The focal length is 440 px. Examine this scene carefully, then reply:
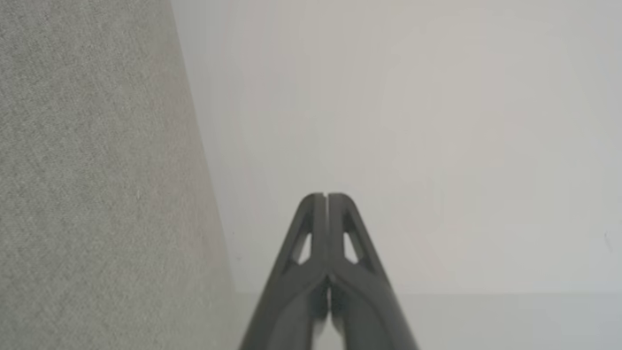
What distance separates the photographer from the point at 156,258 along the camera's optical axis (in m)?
0.322

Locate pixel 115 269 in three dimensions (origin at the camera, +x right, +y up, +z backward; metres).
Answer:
(-0.114, -0.055, -0.266)

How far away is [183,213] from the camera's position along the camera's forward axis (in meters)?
0.386

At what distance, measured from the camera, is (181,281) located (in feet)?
1.239

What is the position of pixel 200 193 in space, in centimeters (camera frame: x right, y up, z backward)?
(-11.0, -1.7, -44.7)

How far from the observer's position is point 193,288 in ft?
1.354

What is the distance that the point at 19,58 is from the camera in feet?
0.607

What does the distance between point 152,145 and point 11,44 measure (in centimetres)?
14.1

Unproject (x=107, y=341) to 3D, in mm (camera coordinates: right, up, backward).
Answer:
(-115, -94, -261)

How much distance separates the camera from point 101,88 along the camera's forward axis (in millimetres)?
247

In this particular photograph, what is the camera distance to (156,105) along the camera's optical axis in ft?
1.063

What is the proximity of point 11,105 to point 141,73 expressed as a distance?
0.122 m

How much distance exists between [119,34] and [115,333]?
18.0cm

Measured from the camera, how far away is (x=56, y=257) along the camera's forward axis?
0.213 m

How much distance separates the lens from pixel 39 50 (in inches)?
7.73

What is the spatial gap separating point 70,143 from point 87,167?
20 mm
